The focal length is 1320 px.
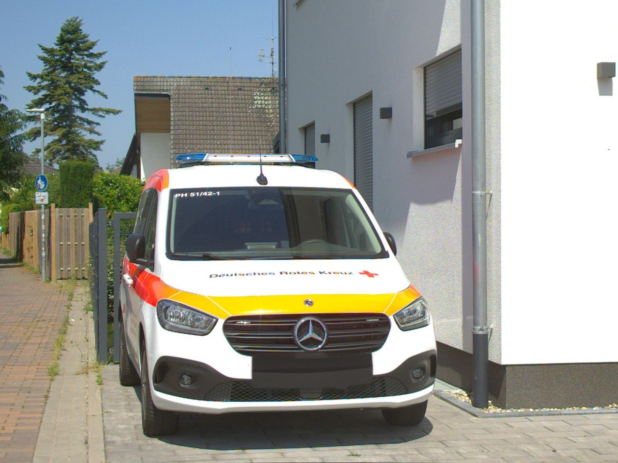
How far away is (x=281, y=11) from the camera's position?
20.4 metres

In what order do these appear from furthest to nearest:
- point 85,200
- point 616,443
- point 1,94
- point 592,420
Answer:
point 1,94 → point 85,200 → point 592,420 → point 616,443

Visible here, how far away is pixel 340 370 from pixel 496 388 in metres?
2.05

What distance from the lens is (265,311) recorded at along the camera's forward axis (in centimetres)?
764

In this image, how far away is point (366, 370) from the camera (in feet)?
26.2

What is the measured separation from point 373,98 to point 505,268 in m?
5.43

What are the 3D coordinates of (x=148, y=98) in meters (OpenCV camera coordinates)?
(-7.52, -6.16, 62.00)

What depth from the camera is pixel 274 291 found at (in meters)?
7.79

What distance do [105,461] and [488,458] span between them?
7.21ft

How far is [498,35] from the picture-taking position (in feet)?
31.0

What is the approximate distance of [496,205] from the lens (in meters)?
9.39

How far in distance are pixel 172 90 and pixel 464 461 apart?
175ft

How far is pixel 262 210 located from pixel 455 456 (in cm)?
393

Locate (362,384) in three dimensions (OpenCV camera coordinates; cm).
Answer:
(31, 88, 767)

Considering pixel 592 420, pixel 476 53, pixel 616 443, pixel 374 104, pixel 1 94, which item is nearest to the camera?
pixel 616 443

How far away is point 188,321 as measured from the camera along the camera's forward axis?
7.98 metres

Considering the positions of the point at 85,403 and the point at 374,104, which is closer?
the point at 85,403

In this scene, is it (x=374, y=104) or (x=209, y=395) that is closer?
(x=209, y=395)

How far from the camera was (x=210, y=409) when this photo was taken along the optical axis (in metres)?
7.58

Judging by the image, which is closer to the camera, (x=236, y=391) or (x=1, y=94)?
(x=236, y=391)

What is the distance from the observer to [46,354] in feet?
47.3

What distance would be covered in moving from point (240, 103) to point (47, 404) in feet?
163

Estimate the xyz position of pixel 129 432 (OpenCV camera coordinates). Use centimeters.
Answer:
(-116, 130, 859)
